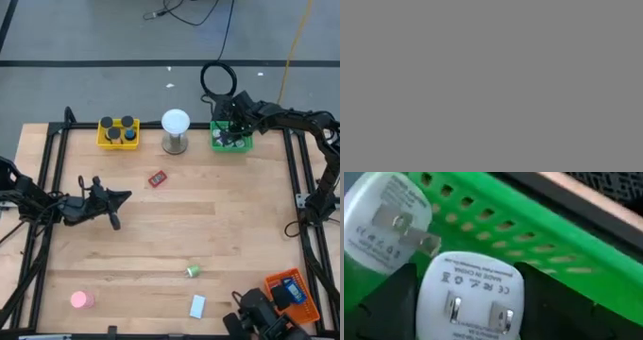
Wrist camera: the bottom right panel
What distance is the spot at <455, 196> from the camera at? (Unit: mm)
~101 mm
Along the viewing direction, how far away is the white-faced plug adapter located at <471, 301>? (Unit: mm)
~88 mm
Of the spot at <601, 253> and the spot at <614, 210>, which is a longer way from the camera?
the spot at <614, 210>
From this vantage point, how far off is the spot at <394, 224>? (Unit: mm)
~97 mm
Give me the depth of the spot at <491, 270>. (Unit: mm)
~90 mm
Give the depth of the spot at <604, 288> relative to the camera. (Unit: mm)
~110 mm
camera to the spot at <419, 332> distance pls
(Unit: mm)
~86 mm
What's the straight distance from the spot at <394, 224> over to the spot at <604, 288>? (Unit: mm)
~68 mm
